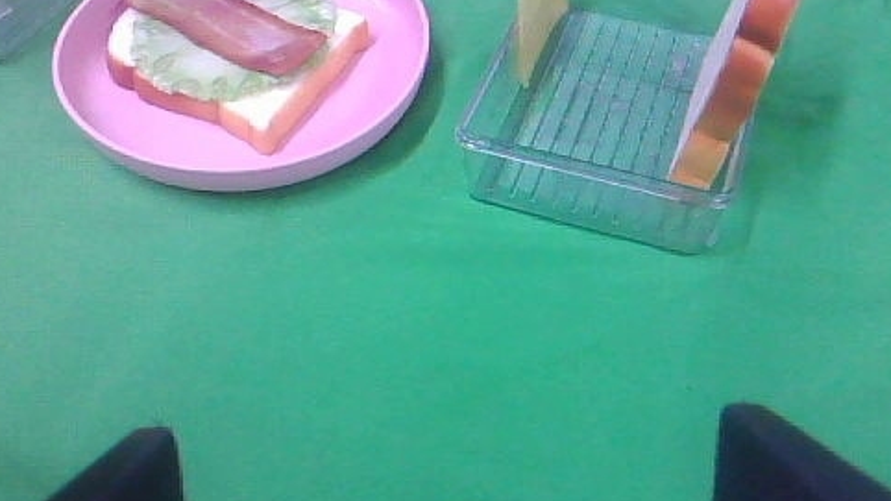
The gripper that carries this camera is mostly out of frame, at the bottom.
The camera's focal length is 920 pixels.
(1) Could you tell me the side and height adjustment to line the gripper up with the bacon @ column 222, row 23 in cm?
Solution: 10.9 centimetres left; 0.1 centimetres up
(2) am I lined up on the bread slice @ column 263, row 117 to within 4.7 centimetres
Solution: No
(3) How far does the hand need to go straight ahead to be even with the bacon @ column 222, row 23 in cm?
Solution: Approximately 42.5 centimetres
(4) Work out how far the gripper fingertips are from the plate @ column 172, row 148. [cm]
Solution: Approximately 41.2 centimetres
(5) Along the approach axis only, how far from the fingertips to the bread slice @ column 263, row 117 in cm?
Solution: Approximately 37.8 centimetres
